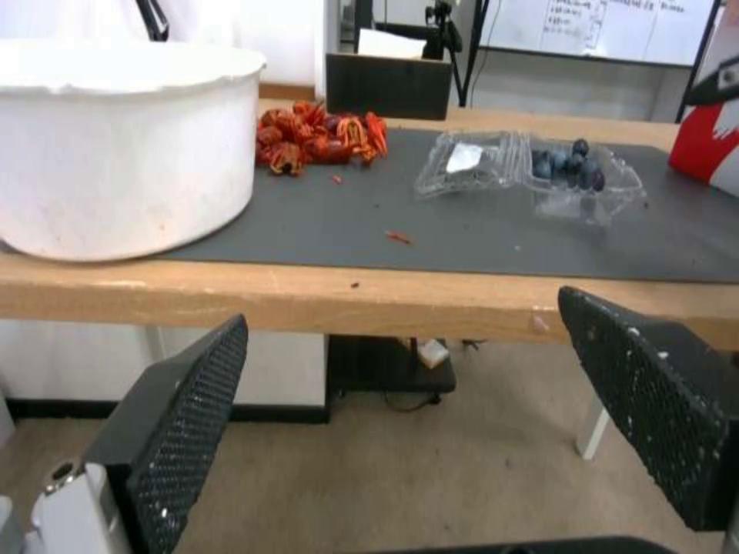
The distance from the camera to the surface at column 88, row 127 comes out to 0.208 metres.
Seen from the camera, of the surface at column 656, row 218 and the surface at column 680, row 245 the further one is the surface at column 656, row 218.
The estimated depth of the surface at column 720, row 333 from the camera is 0.258 metres.
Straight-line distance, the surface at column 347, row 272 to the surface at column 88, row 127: 0.166 metres.
